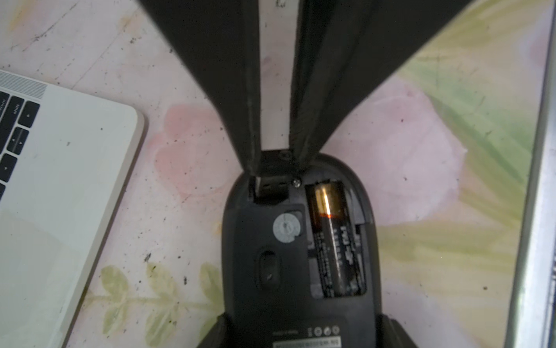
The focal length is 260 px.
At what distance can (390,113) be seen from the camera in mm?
127

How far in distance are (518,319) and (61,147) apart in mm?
263

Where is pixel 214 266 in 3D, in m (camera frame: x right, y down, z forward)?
(-0.033, 0.046, 0.142)

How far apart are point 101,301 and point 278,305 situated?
0.423 ft

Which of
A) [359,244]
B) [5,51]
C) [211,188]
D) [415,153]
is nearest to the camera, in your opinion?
[359,244]

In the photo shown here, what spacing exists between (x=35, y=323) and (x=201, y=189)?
0.401 ft

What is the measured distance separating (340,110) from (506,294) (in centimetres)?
10.2

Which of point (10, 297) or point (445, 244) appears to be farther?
point (10, 297)

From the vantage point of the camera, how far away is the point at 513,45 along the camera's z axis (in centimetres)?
11.3

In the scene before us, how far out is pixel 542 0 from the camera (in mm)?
113

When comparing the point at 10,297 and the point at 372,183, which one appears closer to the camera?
the point at 372,183

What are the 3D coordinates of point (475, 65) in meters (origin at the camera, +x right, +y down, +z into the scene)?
(0.094, -0.048, 0.118)

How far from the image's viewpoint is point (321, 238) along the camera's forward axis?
0.314 ft

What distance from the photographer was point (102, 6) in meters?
0.224

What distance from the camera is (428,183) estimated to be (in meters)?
0.114

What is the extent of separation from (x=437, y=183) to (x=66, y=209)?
211 mm

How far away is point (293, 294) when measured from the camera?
0.090 metres

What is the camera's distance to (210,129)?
16.2cm

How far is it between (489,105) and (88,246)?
22.1cm

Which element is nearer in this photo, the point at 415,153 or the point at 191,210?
the point at 415,153

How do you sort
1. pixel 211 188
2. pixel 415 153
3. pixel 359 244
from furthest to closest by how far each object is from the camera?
pixel 211 188 > pixel 415 153 > pixel 359 244

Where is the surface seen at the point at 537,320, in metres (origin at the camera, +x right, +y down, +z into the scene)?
(0.100, 0.053, 0.089)

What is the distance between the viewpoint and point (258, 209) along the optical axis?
98mm
